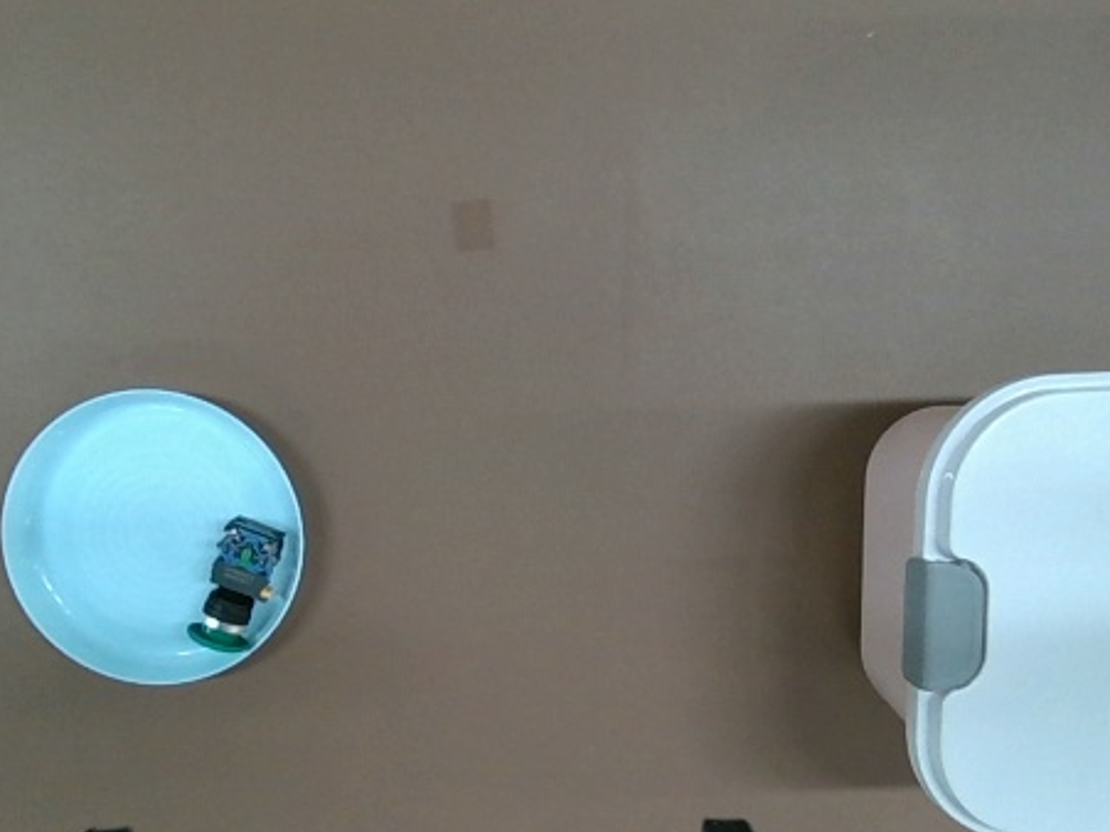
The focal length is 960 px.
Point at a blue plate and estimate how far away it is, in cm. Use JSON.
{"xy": [129, 483], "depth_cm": 59.4}
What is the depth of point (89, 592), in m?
0.603
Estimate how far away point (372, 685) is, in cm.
61.5
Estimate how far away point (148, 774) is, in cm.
62.2
